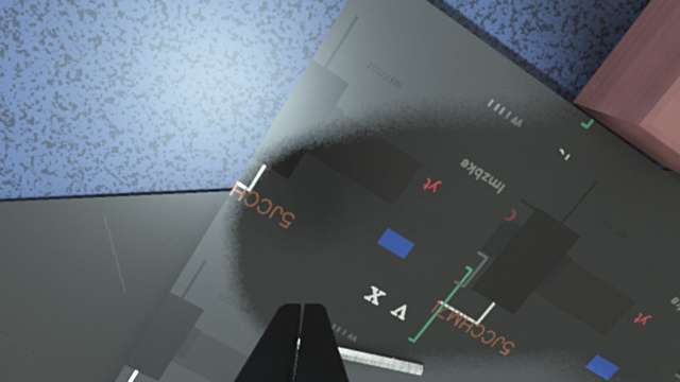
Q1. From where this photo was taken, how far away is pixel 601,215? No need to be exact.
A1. 13 centimetres

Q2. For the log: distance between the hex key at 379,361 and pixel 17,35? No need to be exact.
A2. 13 centimetres

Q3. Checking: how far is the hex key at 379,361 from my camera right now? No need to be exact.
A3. 14 centimetres

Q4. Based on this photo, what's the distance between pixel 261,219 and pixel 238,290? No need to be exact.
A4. 2 centimetres

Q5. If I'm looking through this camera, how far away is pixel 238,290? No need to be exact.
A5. 14 centimetres

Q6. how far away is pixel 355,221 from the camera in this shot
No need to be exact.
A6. 13 centimetres

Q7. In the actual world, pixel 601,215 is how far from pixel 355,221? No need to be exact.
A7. 7 centimetres

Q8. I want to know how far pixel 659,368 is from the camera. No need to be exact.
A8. 15 centimetres

